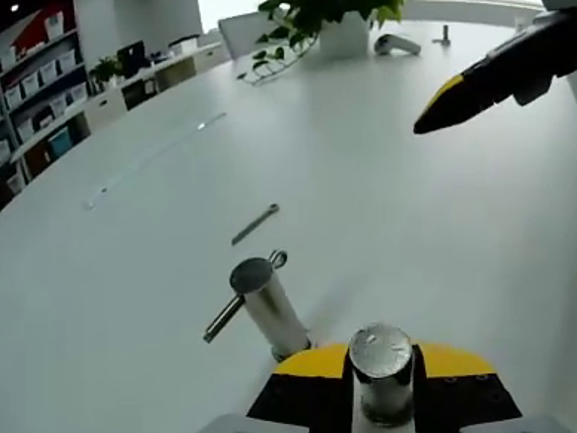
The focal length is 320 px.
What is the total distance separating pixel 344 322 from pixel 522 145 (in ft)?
0.89

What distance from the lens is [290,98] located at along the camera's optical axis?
530 mm

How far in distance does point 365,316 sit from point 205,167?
0.920 feet

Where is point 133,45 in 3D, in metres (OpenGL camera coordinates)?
(-1.972, 1.885, -2.971)

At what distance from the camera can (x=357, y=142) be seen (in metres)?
0.34

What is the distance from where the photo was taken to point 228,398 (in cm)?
15.1

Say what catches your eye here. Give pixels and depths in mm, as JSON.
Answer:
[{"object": "upright metal pin", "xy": [385, 368], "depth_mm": 85}]

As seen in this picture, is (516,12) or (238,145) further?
(516,12)

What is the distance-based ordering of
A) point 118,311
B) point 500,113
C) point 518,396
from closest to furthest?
point 518,396 → point 118,311 → point 500,113

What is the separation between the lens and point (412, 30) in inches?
42.83

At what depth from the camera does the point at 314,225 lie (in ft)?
0.80

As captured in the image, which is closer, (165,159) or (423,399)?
(423,399)

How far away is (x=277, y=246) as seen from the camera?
0.769ft

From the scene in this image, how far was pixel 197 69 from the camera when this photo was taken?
2.86 metres

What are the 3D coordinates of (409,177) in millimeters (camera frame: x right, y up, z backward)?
(106, 34, -261)

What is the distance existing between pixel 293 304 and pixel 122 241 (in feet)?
0.70

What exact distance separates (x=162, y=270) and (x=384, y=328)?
20.6 cm

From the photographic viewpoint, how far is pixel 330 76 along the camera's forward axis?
1.978 ft
